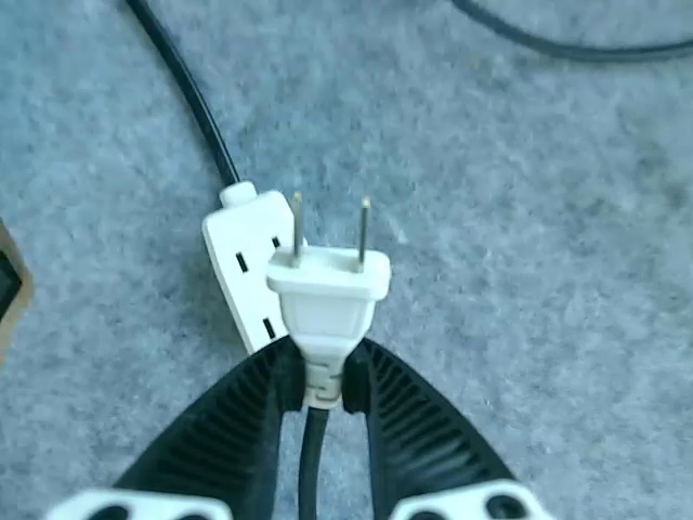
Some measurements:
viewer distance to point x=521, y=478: 16.9 centimetres
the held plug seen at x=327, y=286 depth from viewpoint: 8.7 centimetres
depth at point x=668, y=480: 17.5 centimetres
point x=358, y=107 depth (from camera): 16.7 centimetres
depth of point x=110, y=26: 16.0 centimetres
